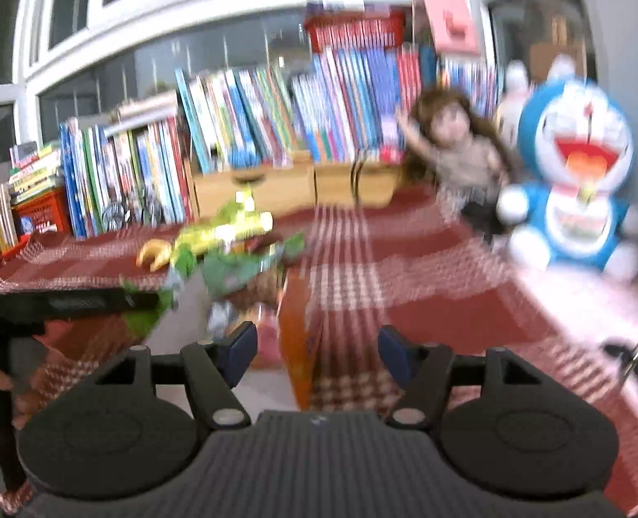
Q1. Give the depth of the surface at (x=302, y=24) relative to the camera. (Unit: centimetres)
A1. 66.0cm

Q2. Between the surface at (x=127, y=252) and the surface at (x=455, y=359), how far is it? (Unit: centimetres)
A2. 51.0cm

Q3. Farther one, the surface at (x=455, y=359) or the surface at (x=362, y=177)?
A3. The surface at (x=362, y=177)

Q4. Estimate the real-world distance between the surface at (x=302, y=24) and the surface at (x=348, y=25). (Unit: centimetres)
A4. 26.2cm

